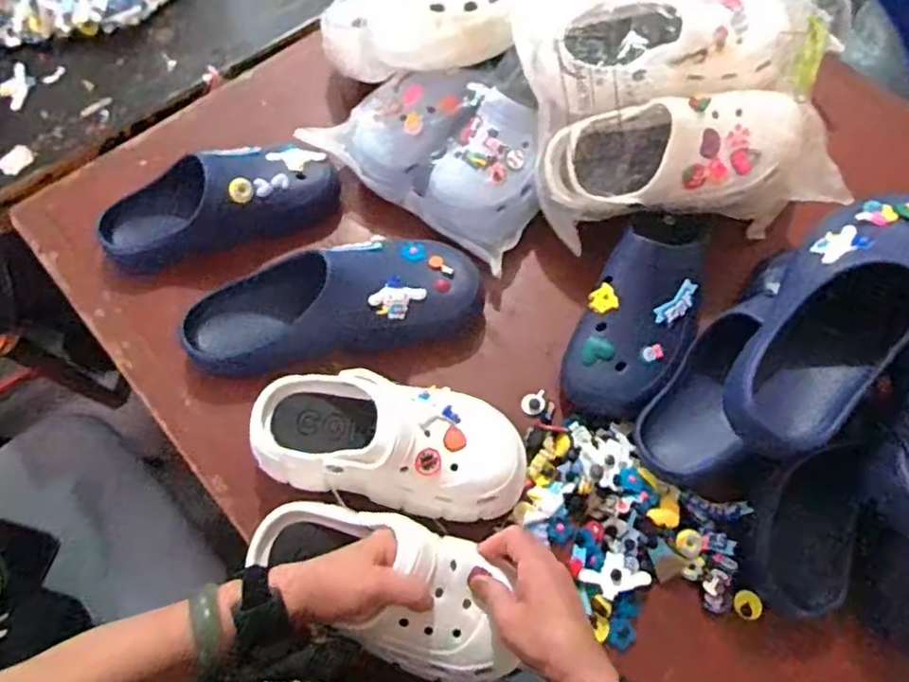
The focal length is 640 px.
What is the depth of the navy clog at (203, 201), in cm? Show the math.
Edges: (97, 238), (337, 169)
Actual size ≈ 27.5 cm
Apparent size = sqrt((337 - 97)^2 + (238 - 169)^2) = 250 px
Distance from the camera = focal length * actual size / apparent size = 640 * 27.5 / 250 = 70.4 cm
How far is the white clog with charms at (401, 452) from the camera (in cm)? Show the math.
Edges: (250, 413), (526, 475)
Actual size ≈ 25.5 cm
Apparent size = sqrt((526 - 250)^2 + (475 - 413)^2) = 283 px
Distance from the camera = focal length * actual size / apparent size = 640 * 25.5 / 283 = 57.7 cm
